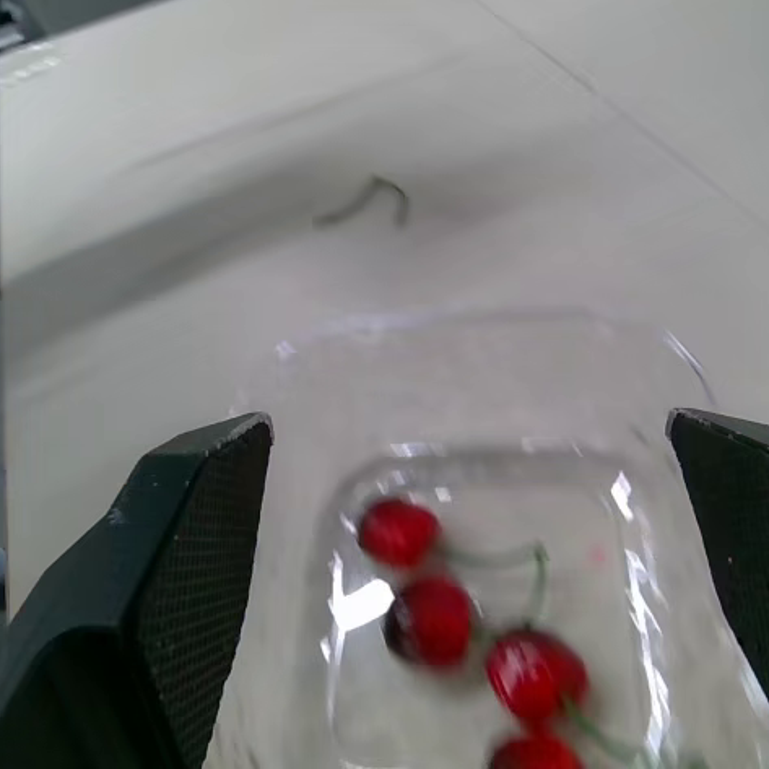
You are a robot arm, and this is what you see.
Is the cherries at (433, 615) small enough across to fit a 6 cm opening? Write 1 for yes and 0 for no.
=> 1
